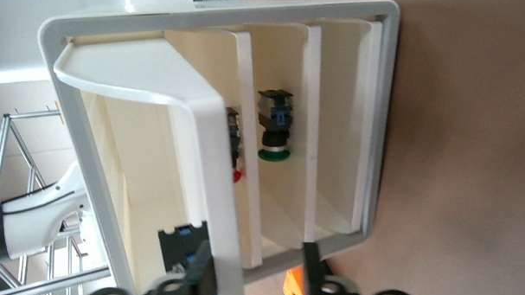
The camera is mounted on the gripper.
end effector centering move for the green-capped button located at (274, 119)	Right 0.5 centimeters, up 7.2 centimeters.
remaining gripper advance to the green-capped button located at (274, 119)	21.1 centimeters.
